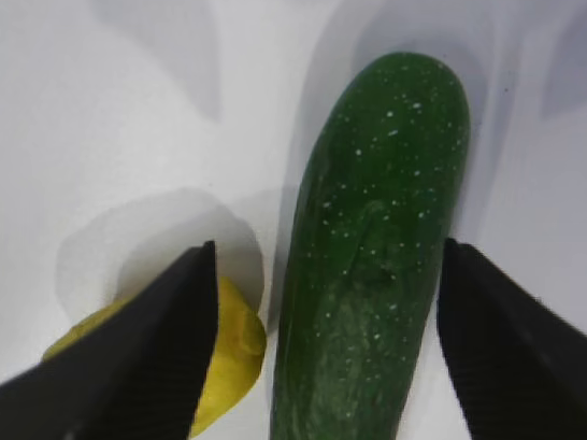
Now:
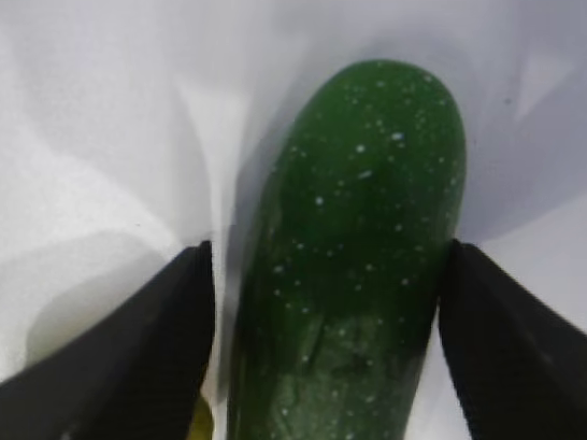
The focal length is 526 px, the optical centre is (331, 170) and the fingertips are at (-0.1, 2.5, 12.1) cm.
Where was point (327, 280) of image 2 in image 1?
[363, 211]
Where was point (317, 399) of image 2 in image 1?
[353, 305]
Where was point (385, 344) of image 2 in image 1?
[405, 264]
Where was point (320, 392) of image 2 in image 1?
[356, 298]
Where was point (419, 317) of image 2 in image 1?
[431, 245]
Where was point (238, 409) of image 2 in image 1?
[290, 319]
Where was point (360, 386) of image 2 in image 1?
[386, 296]
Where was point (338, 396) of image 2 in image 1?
[368, 302]
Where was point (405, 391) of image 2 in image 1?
[421, 303]
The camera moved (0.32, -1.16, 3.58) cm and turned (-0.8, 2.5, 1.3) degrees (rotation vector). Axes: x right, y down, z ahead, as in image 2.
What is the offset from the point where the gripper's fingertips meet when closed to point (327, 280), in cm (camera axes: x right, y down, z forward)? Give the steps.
In image 1: (363, 211)
Lens distortion: small
With the camera's turn undone = (363, 211) rotated by (0.8, -2.5, -1.3) degrees = (341, 203)
Parallax in y = 203 − 280 = -77 px
Pixels from centre = 203 − 170 = 33 px
Depth = (focal length × move down − pixels from centre × move ahead) / parallax = (526 × (-1.16) − 33 × 3.58) / (-77) = (-610.16 − 118.14) / (-77) = -728.3 / (-77) = 9.5 cm
Right of the camera = (x − centre x) × depth / focal length = (327 − 331) × 9.5 / 526 = -0.1 cm
Down from the camera = (y − centre y) × depth / focal length = (280 − 170) × 9.5 / 526 = 2.0 cm
Offset = (right, down, depth) − fingertips = (-0.1, 2.0, 9.5) − (-0.1, 2.5, 12.1) = (0.0, -0.5, -2.6) cm
Between the fingers? maybe
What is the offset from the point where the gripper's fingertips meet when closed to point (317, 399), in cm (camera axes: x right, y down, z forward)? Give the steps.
In image 1: (353, 305)
Lens distortion: small
With the camera's turn undone = (353, 305) rotated by (0.8, -2.5, -1.3) degrees = (333, 297)
Parallax in y = 297 − 399 = -102 px
Pixels from centre = 297 − 170 = 127 px
Depth = (focal length × move down − pixels from centre × move ahead) / parallax = (526 × (-1.16) − 127 × 3.58) / (-102) = (-610.16 − 454.66) / (-102) = -1064.82 / (-102) = 10.4 cm
Right of the camera = (x − centre x) × depth / focal length = (317 − 331) × 10.4 / 526 = -0.3 cm
Down from the camera = (y − centre y) × depth / focal length = (399 − 170) × 10.4 / 526 = 4.5 cm
Offset = (right, down, depth) − fingertips = (-0.3, 4.5, 10.4) − (-0.1, 2.5, 12.1) = (-0.2, 2.0, -1.7) cm
Between the fingers? maybe
